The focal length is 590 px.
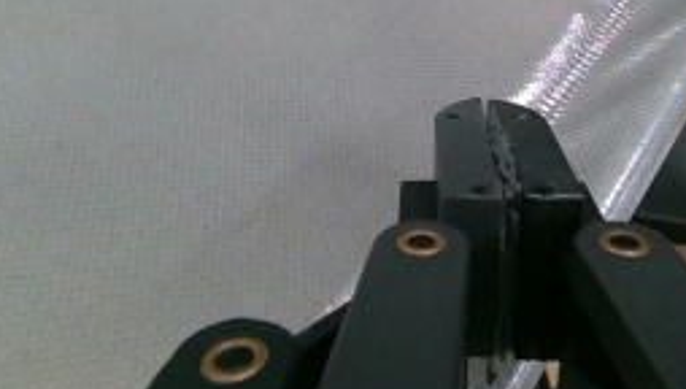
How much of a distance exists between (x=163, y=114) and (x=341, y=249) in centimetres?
5.6

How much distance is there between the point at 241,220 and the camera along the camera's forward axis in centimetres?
14.8

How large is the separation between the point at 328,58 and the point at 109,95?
0.055m

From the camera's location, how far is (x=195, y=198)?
0.487ft

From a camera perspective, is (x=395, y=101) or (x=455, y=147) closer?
(x=455, y=147)

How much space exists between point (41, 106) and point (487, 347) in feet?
0.400

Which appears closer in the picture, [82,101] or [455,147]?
[455,147]

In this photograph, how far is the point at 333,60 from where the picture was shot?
0.161 m

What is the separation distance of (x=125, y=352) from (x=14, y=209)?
43mm

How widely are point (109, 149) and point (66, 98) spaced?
0.057 feet

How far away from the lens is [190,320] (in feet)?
0.433

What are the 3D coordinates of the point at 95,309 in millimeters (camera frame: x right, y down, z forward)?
(-53, 25, 140)

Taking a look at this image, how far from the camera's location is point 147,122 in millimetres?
152

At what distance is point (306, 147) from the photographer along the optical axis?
0.506ft

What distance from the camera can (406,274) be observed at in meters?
0.070

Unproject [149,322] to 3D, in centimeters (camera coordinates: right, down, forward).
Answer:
(-4.1, 2.7, 13.5)

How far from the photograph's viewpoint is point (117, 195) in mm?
146

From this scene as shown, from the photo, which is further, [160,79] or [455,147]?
[160,79]

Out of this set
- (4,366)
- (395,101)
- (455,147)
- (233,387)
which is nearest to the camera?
(233,387)

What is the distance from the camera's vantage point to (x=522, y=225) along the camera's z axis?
0.080m

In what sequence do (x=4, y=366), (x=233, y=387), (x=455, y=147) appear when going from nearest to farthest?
(x=233, y=387)
(x=455, y=147)
(x=4, y=366)

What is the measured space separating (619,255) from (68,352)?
0.117 meters

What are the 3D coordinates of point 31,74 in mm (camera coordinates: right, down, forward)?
(-75, -30, 153)
